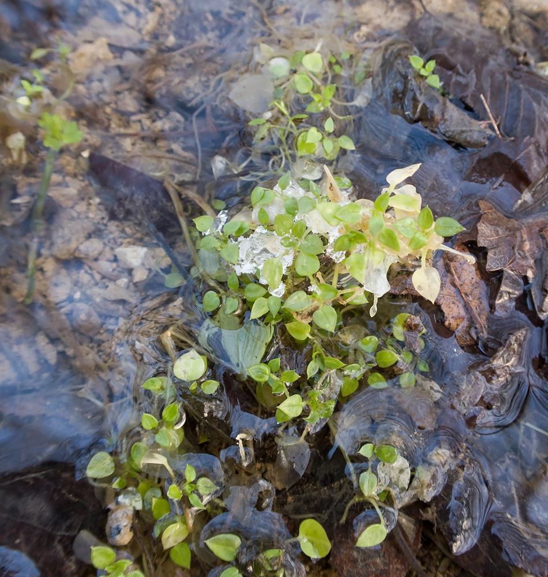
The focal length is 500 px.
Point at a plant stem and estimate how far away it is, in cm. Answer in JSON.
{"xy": [38, 224], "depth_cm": 22.6}
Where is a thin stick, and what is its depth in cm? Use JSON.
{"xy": [490, 116], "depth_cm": 23.3}
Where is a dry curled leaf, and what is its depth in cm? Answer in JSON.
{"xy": [508, 242], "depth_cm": 20.7}
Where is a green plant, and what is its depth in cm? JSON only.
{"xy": [53, 142], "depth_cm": 23.3}
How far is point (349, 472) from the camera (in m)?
0.19
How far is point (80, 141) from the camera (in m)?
0.24
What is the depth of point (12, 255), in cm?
22.1
